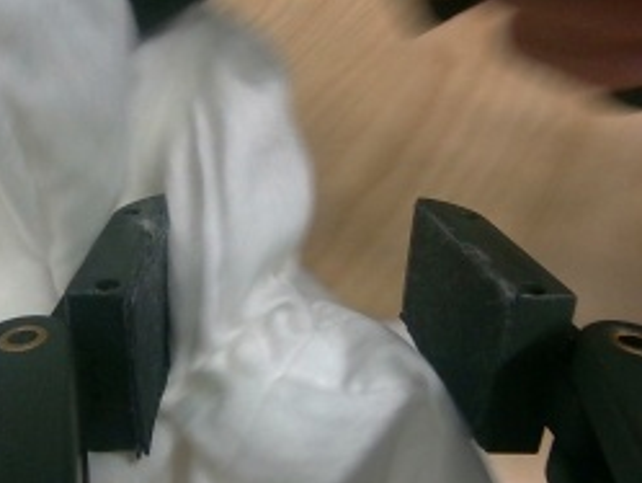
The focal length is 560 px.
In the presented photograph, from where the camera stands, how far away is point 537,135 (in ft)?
0.89

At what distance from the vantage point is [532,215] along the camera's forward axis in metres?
0.24

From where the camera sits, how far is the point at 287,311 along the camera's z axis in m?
0.10

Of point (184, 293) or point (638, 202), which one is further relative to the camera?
point (638, 202)

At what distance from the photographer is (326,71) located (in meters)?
0.27

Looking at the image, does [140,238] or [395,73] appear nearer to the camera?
[140,238]

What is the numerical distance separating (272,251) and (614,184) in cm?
21.0

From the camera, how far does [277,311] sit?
100 mm

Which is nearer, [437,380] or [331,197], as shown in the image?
[437,380]

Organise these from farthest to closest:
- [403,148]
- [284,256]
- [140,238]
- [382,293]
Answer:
1. [403,148]
2. [382,293]
3. [284,256]
4. [140,238]

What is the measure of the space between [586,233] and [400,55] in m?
0.12

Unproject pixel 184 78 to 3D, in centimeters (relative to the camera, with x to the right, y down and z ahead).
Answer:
(-2.7, -3.2, 10.8)

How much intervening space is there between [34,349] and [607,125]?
286mm

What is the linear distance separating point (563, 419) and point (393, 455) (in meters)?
0.03

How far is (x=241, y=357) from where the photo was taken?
0.318 feet

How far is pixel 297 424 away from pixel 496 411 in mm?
31

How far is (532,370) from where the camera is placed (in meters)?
0.08

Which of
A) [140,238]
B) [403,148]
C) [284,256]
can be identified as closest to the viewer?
[140,238]

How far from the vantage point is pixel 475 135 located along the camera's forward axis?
0.26m

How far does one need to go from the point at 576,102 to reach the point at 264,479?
10.39 inches

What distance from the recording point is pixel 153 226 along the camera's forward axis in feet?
0.29

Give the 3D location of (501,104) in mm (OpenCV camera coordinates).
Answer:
(85, -66, 281)

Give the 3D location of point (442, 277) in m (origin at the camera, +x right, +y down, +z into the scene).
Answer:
(0.019, 0.006, 0.096)
